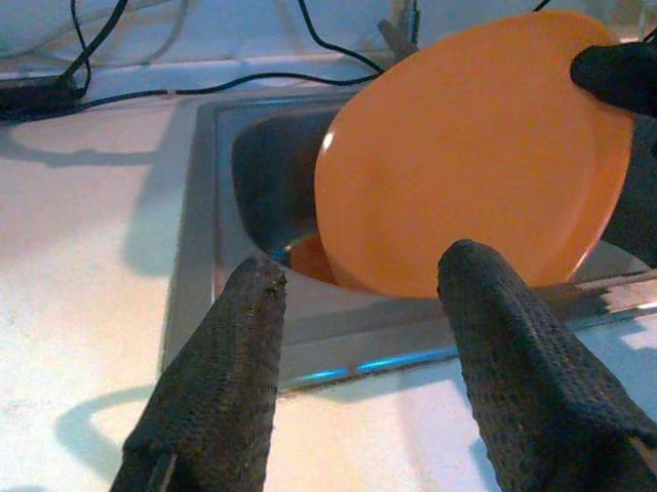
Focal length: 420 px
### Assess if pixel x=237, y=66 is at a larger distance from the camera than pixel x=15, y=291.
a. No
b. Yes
b

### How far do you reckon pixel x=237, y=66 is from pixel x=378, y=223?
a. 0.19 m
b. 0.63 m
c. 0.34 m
c

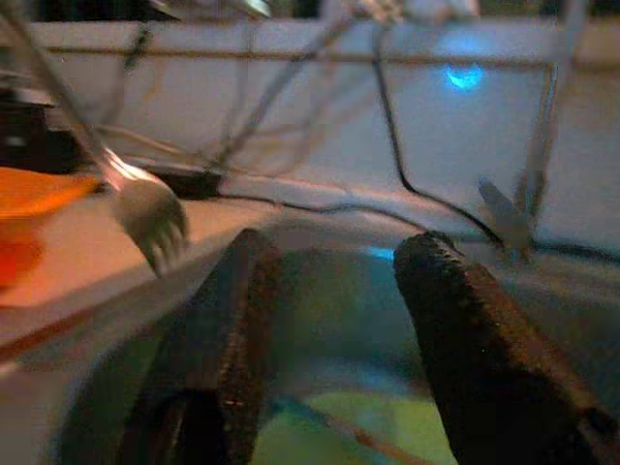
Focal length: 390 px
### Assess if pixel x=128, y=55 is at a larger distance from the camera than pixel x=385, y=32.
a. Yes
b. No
a

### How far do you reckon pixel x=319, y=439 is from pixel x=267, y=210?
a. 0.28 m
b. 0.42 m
a

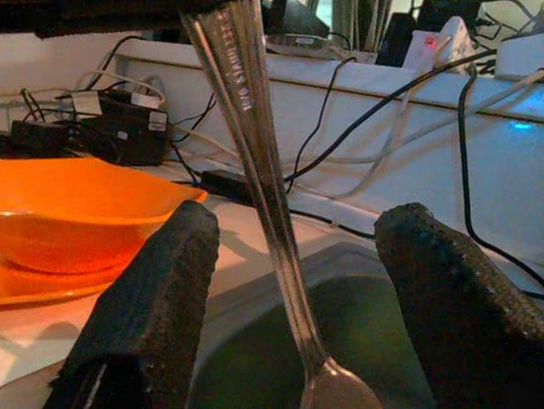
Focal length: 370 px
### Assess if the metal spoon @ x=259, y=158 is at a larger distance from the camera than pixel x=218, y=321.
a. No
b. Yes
a

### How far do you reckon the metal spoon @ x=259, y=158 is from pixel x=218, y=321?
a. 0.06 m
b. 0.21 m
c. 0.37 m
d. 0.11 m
b

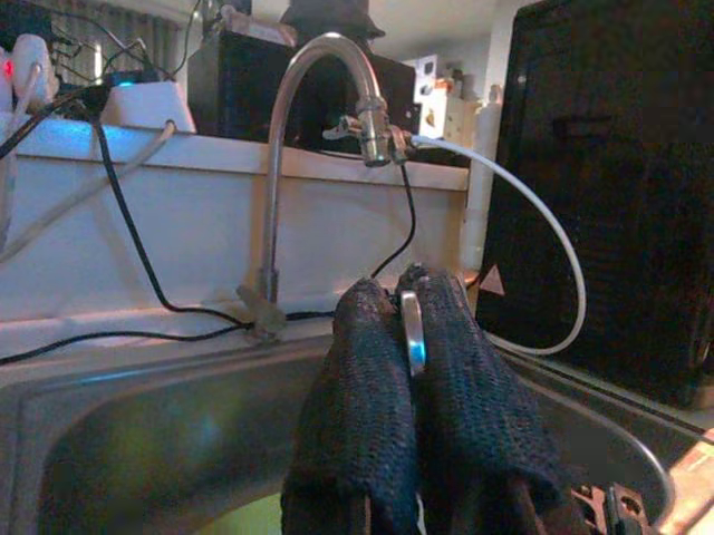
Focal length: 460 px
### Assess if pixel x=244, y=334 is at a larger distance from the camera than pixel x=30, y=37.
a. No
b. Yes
b

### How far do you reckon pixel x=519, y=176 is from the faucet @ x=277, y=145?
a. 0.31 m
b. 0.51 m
a

